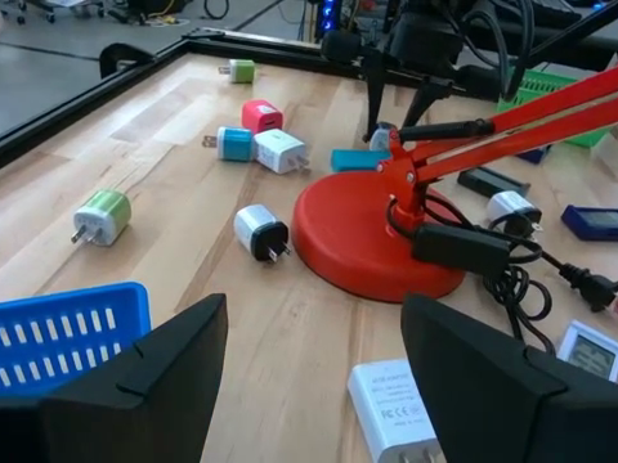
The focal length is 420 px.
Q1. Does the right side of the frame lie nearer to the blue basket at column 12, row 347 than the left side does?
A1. no

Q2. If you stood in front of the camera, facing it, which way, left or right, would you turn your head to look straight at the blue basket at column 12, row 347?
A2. right

